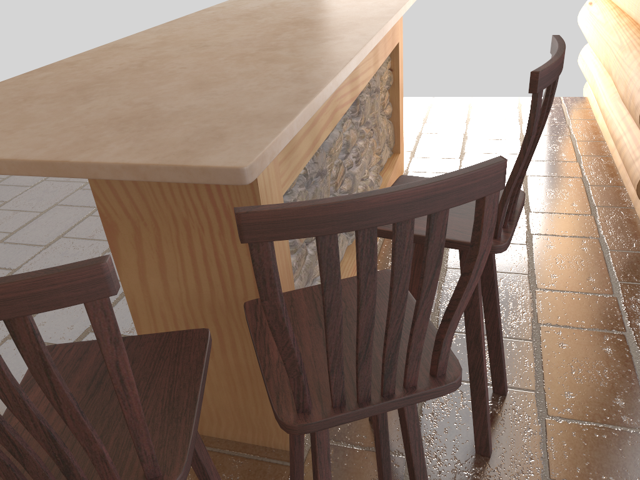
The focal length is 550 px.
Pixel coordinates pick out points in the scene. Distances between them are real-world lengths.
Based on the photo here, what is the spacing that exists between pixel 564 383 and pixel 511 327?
1.20 feet

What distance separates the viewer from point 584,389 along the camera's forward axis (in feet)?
7.00

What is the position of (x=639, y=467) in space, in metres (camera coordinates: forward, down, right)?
(1.83, 0.75, 1.05)

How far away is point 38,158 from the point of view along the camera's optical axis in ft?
3.89

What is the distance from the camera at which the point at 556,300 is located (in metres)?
2.62

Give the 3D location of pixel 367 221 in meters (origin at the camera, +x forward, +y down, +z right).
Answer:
(0.76, -0.03, 0.07)

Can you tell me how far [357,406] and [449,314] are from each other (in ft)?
0.81

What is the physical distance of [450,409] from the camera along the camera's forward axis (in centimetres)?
211

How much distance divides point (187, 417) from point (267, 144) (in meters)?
0.56

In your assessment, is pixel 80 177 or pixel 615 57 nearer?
pixel 80 177

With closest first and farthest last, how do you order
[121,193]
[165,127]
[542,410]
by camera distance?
[165,127] → [121,193] → [542,410]

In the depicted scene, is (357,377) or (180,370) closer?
(357,377)

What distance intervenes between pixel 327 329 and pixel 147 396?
17.7 inches

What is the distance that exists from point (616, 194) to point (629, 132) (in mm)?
388

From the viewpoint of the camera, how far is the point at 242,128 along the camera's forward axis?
125 centimetres

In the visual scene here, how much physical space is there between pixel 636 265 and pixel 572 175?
3.72 ft

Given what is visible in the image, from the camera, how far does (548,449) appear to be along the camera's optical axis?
1.92 metres

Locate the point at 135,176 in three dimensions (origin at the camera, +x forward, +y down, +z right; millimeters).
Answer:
(1123, -129, -373)

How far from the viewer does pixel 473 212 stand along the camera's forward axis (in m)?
1.66

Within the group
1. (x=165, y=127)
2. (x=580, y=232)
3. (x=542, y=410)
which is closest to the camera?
(x=165, y=127)

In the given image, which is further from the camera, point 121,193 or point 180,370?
point 121,193

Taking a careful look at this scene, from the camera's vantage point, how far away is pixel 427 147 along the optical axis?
4.45m

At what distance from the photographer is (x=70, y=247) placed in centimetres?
348
